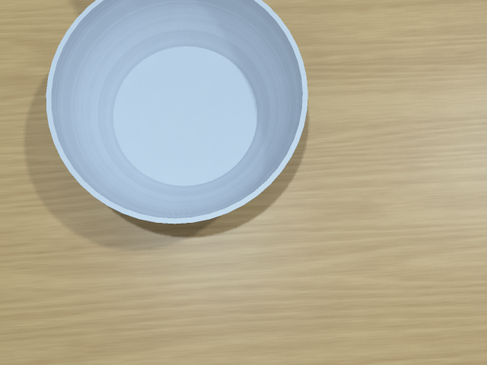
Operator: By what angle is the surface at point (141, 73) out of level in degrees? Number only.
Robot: 0
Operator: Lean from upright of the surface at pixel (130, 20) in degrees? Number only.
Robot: 30
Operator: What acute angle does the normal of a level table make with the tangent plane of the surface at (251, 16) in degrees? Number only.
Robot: 21
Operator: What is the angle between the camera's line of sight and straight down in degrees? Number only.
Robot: 9
